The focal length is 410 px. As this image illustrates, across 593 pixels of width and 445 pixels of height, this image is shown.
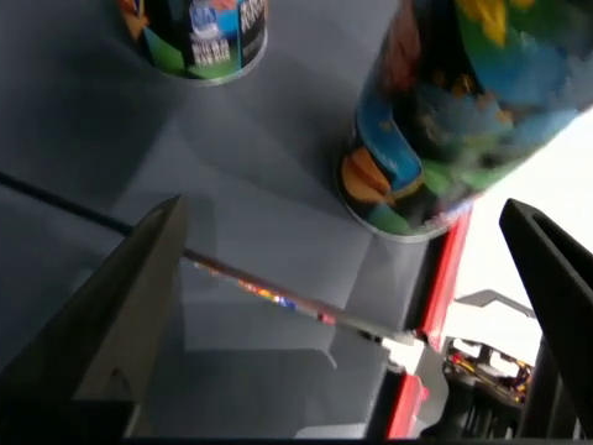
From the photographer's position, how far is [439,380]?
850mm

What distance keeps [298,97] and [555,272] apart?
5.91 inches

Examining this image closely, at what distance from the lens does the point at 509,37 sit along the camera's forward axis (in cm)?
8.5

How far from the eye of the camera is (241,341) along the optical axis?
16.7cm

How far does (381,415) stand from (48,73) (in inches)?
8.61

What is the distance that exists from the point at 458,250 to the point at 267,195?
95mm

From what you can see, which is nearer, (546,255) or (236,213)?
(546,255)

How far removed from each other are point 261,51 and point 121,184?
0.321 feet

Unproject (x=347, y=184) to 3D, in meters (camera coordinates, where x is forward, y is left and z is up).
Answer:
(0.179, -0.023, 0.016)

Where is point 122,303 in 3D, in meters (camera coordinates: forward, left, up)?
(0.085, 0.035, -0.017)

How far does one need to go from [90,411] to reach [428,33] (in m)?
0.107

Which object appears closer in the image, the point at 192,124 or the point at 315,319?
the point at 315,319

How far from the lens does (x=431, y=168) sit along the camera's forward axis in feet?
0.427

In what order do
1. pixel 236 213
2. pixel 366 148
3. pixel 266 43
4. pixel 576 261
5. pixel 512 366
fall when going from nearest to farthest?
pixel 576 261 < pixel 366 148 < pixel 236 213 < pixel 266 43 < pixel 512 366

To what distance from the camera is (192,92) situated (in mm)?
207

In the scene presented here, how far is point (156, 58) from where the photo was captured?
0.652 feet

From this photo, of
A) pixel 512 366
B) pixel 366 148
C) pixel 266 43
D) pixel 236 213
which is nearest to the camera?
pixel 366 148

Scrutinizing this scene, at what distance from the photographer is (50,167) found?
0.188 m

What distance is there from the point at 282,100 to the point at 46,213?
4.68 inches

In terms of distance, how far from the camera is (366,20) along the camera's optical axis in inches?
9.14

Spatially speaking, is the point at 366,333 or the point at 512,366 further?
the point at 512,366

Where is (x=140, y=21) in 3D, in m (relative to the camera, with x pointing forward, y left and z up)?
(0.180, 0.067, 0.086)

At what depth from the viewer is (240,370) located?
0.535 feet
